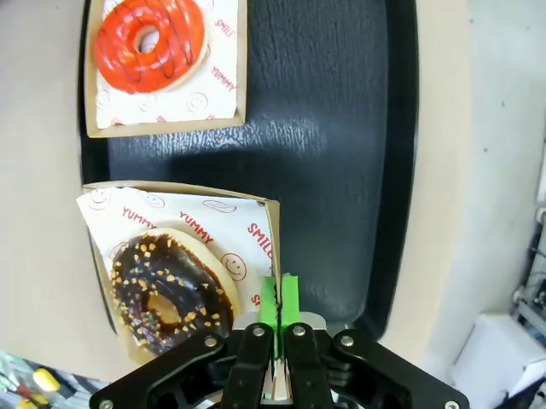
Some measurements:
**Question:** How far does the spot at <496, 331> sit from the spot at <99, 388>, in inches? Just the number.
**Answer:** 66.8

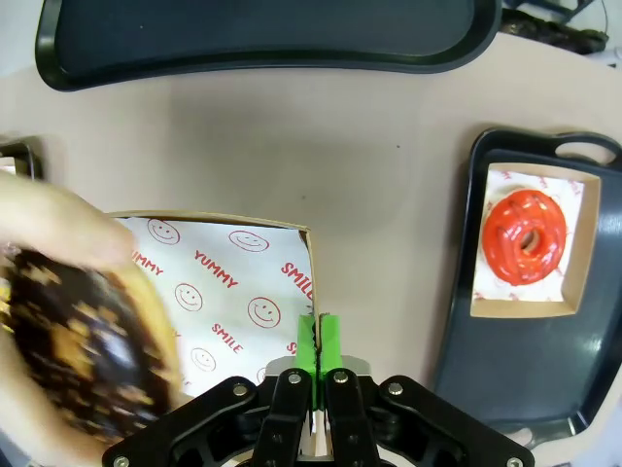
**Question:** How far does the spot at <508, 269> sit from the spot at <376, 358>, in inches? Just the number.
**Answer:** 6.8

